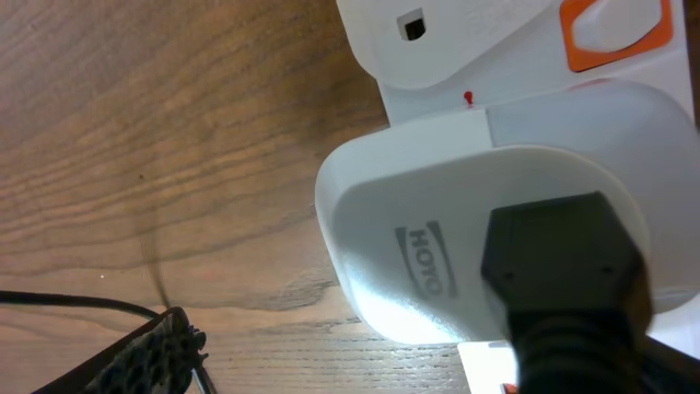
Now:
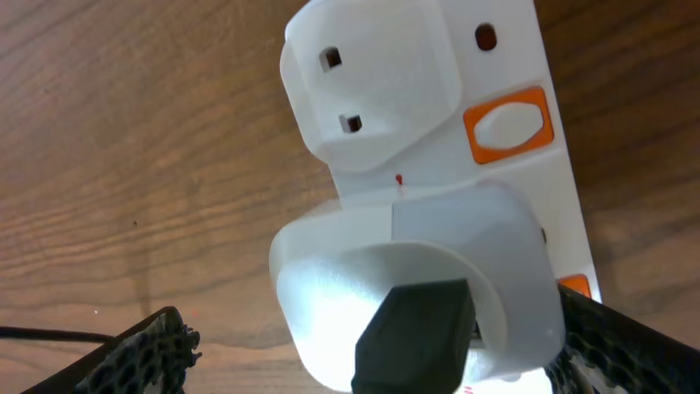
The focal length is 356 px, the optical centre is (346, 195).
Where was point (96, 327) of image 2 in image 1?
[104, 292]
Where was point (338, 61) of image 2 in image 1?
out of view
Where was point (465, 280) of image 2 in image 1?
[598, 193]
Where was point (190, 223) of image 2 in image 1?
[204, 174]
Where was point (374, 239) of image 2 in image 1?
[466, 149]
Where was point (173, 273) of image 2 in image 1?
[185, 231]
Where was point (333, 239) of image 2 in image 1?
[407, 155]
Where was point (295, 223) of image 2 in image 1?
[352, 143]
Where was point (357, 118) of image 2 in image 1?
[418, 22]
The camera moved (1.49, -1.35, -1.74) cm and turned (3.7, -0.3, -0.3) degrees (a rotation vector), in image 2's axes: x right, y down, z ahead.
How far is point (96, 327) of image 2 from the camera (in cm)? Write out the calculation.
Match in image 1: (104, 292)
Lens distortion: small
Without the rotation = (104, 292) rotated by (-3.7, 0.3, 0.3) degrees = (101, 315)
Parallax in y = 315 - 327 = -12 px
Pixels from centre = 315 - 195 = 120 px
Depth = (focal length * move down - pixels from centre * move ahead) / parallax = (356 * (-1.35) - 120 * (-1.74)) / (-12) = (-480.6 - (-208.8)) / (-12) = -271.8 / (-12) = 22.7 cm
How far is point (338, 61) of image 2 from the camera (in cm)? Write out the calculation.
Match in image 1: out of view, so can't triangulate
Depth ≈ 10.5 cm
